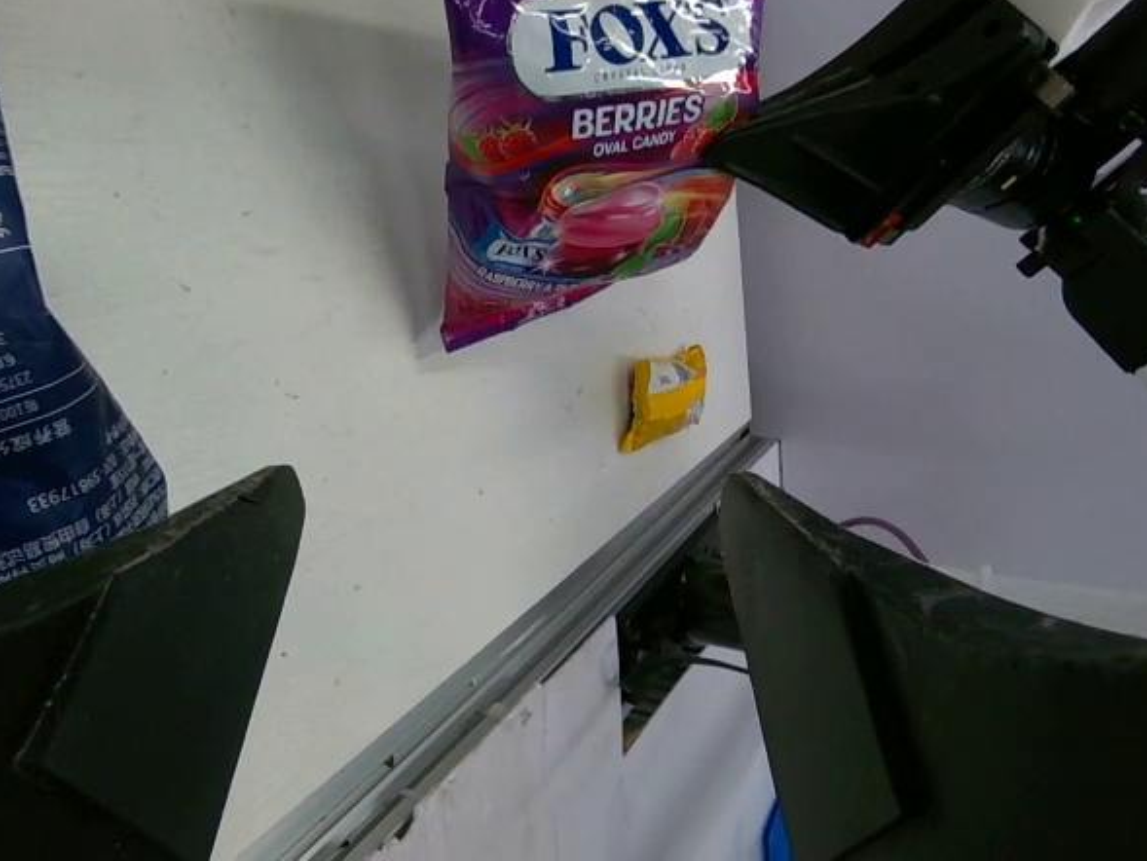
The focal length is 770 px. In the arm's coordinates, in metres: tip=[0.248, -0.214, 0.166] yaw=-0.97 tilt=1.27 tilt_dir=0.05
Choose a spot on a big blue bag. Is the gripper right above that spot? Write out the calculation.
Big blue bag: pixel (39, 472)
Where the gripper would land: (89, 475)
Error right in the picture: about -0.044 m
Error up in the picture: about 0.002 m
Picture right, in the arm's axes = (cos(yaw), sin(yaw)) = (cos(-0.97), sin(-0.97)) = (0.565, -0.825)
Picture up, in the arm's axes = (-sin(yaw), cos(yaw)) = (0.825, 0.565)
Move = error right * picture right + error up * picture up = -0.044 * (0.565, -0.825) + 0.002 * (0.825, 0.565) = (-0.023, 0.037) m
New position = tip + move = (0.248, -0.214) + (-0.023, 0.037) = (0.225, -0.177) m
Distance to move = sqrt((-0.023)^2 + 0.037^2) = 0.044 m
Lined up (within 0.02 m)? 0.044 >= 0.02, so no
